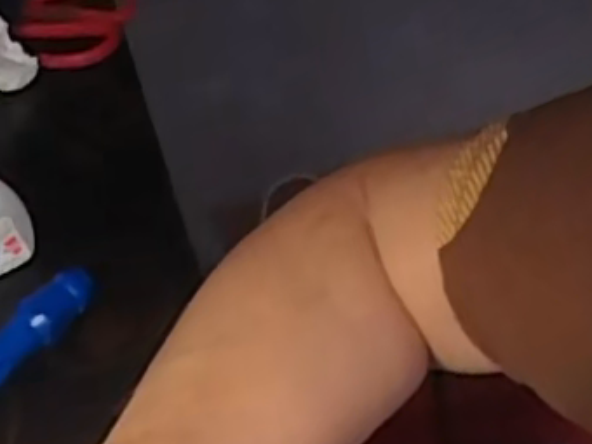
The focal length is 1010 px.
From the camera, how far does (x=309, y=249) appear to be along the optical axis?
0.374m

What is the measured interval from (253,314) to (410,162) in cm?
8.6

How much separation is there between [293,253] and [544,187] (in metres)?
0.098

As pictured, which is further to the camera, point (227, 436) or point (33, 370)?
point (33, 370)

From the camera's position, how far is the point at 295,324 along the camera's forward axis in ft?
1.146

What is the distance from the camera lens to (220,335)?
34.3 cm

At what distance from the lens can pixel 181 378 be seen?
0.328m

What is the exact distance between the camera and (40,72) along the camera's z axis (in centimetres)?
53.8

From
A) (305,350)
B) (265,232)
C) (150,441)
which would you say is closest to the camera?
(150,441)

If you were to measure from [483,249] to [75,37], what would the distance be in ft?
1.036

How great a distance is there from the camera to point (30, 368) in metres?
0.399

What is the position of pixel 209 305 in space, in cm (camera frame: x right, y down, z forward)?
(-3.0, 2.9, 35.6)

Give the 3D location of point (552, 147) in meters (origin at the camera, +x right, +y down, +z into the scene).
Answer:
(0.079, -0.024, 0.322)

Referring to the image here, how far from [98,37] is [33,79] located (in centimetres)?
4.7

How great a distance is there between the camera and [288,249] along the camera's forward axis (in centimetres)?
37.5

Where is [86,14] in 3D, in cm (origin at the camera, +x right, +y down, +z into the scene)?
(-12.1, -12.0, 57.1)

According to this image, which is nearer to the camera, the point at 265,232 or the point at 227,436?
the point at 227,436

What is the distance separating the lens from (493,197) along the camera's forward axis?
336 mm

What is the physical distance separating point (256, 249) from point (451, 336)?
0.076 meters

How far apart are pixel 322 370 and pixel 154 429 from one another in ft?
0.213

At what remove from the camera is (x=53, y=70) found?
21.23 inches

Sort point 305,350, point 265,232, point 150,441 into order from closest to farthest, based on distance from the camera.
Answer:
point 150,441
point 305,350
point 265,232

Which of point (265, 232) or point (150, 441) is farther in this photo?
point (265, 232)
